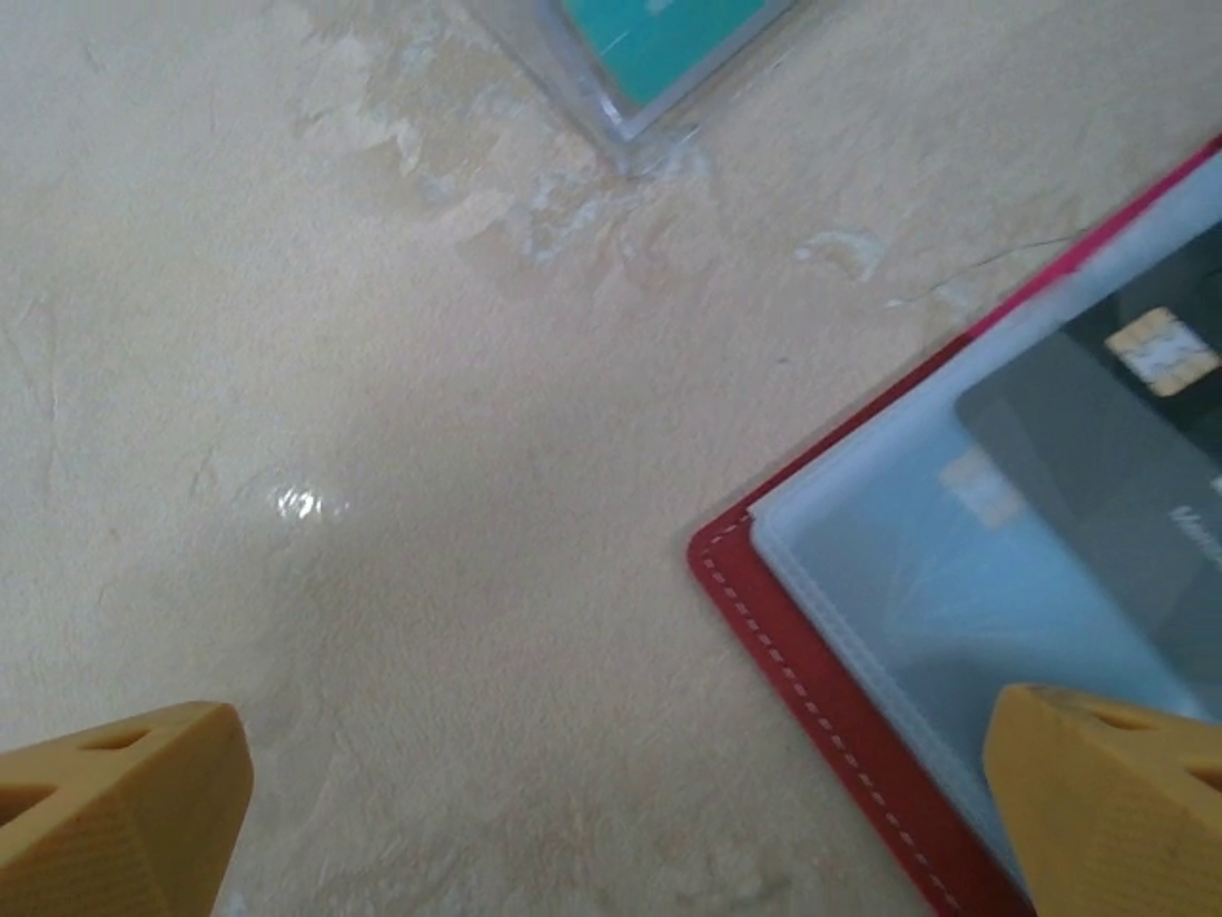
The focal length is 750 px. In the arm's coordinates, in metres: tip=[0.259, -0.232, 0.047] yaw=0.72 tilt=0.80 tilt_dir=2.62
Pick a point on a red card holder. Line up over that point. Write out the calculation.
Red card holder: at (961, 879)
Spot straight below the gripper: (669, 713)
Gap right in the image: about 0.042 m
Gap up in the image: about -0.021 m
Image right, in the arm's axes = (cos(yaw), sin(yaw)) = (cos(0.72), sin(0.72)) = (0.752, 0.659)
Image up, in the arm's axes = (-sin(yaw), cos(yaw)) = (-0.659, 0.752)
Move = gap right * image right + gap up * image up = 0.042 * (0.752, 0.659) + (-0.021) * (-0.659, 0.752) = (0.045, 0.012) m
Target = tip + move = (0.259, -0.232) + (0.045, 0.012) = (0.304, -0.220) m
Length of the move = sqrt(0.045^2 + 0.012^2) = 0.047 m
Lined up before the move (within 0.02 m)? 0.047 >= 0.02, so no
